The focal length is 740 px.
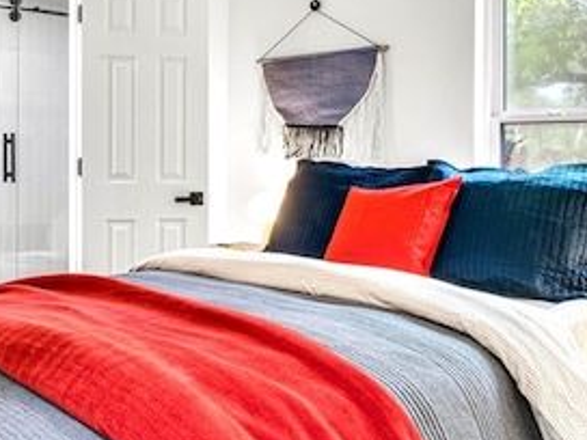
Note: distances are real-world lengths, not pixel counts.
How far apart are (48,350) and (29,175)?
3.76m

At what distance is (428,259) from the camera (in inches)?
96.8

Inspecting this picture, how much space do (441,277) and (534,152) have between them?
0.95 m

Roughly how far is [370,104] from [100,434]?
2.56m

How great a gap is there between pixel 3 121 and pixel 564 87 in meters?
3.47

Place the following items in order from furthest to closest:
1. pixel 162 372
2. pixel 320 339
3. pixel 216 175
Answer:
pixel 216 175, pixel 320 339, pixel 162 372

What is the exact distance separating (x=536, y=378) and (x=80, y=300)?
1.12 m

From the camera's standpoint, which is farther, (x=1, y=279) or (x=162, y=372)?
(x=1, y=279)

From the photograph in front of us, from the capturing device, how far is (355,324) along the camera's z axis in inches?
71.8

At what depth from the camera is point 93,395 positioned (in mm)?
1304

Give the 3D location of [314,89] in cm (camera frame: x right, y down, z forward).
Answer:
(10, -68, 381)

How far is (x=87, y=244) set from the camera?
12.0ft

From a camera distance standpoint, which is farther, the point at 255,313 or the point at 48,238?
the point at 48,238

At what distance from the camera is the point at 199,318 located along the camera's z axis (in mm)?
1765

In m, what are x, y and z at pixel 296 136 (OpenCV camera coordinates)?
(0.01, -0.44, 3.93)

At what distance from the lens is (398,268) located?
8.02 ft

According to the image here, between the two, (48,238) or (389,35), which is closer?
(389,35)

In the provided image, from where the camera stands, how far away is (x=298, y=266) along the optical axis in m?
2.26

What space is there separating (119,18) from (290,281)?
6.74 ft

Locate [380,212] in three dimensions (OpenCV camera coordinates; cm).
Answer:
(29, -3, 257)

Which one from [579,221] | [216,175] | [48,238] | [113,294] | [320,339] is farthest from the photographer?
[48,238]

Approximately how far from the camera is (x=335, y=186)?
292 centimetres

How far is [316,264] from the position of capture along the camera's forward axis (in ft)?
7.44
